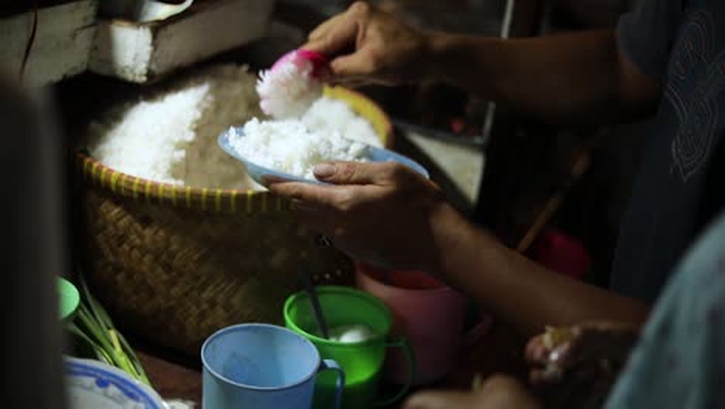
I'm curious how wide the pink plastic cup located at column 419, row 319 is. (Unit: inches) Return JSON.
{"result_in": 3.5}
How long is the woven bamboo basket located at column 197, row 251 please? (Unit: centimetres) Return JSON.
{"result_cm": 28.6}
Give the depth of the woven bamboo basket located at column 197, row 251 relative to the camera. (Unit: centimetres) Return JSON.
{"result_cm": 103.3}
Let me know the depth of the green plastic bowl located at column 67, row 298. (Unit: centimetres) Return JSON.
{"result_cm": 94.7}
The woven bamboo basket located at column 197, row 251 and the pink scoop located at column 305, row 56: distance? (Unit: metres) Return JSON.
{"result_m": 0.205}
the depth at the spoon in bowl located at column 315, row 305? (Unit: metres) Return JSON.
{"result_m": 1.050}
